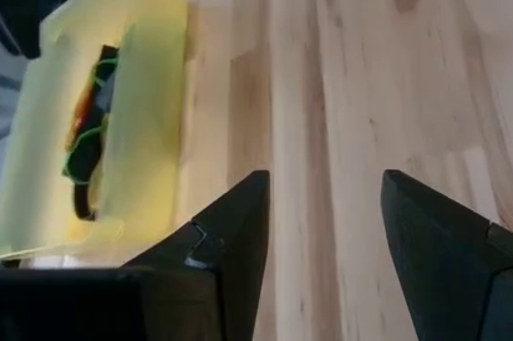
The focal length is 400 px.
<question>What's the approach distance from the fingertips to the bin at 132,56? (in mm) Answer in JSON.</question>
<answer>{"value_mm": 226}</answer>
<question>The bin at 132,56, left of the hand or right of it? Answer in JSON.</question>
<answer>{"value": "left"}</answer>
